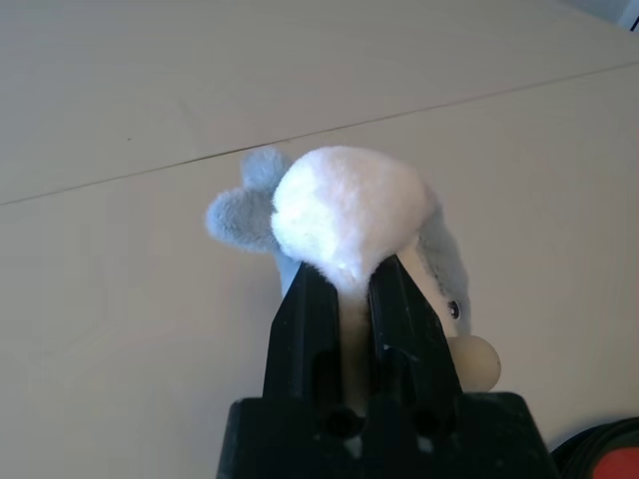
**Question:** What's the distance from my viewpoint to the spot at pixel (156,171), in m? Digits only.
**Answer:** 0.345

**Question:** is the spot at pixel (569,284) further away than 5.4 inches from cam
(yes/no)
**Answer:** yes

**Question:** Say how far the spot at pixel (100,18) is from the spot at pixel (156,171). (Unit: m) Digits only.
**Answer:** 0.385

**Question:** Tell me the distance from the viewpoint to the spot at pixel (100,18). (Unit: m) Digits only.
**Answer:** 0.568

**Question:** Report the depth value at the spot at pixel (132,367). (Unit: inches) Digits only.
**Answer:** 8.9

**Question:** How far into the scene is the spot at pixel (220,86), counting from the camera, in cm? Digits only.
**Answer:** 45.1

